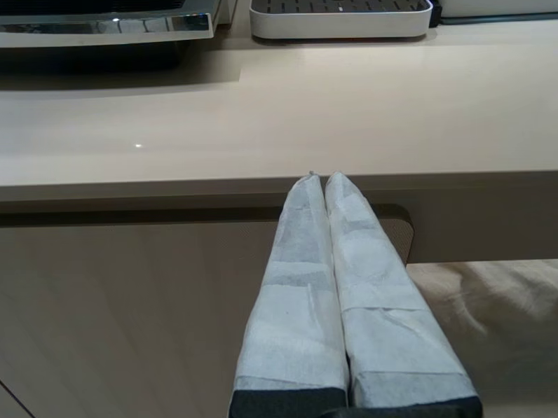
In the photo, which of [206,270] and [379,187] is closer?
[379,187]

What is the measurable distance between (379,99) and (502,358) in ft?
1.571

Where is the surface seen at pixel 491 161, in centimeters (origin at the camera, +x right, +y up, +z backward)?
(14.8, 3.3, -31.4)

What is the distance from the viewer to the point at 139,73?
0.427m

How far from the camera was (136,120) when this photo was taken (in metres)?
0.365

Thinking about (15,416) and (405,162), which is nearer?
(405,162)

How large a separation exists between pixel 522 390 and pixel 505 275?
186mm

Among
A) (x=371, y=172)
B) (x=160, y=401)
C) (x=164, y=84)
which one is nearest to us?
(x=371, y=172)

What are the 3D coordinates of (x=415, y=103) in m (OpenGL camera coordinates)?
(0.114, 0.087, -0.376)

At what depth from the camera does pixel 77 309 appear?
1.293 ft

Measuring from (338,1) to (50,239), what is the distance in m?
0.367

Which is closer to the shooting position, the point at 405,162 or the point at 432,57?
the point at 405,162

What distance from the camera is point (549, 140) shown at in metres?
0.333

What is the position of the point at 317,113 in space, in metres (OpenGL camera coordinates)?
(0.031, 0.078, -0.367)

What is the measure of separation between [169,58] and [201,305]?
232 mm

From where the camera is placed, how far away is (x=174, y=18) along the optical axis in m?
0.371

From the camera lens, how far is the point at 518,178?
1.018 ft

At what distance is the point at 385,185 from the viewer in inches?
12.25

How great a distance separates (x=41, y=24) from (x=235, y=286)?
266 millimetres

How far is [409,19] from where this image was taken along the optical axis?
458 millimetres

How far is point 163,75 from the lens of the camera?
0.423 metres

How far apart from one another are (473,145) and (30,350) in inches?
17.27

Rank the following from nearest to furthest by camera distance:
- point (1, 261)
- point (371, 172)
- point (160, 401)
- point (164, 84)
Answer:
point (371, 172) → point (1, 261) → point (164, 84) → point (160, 401)
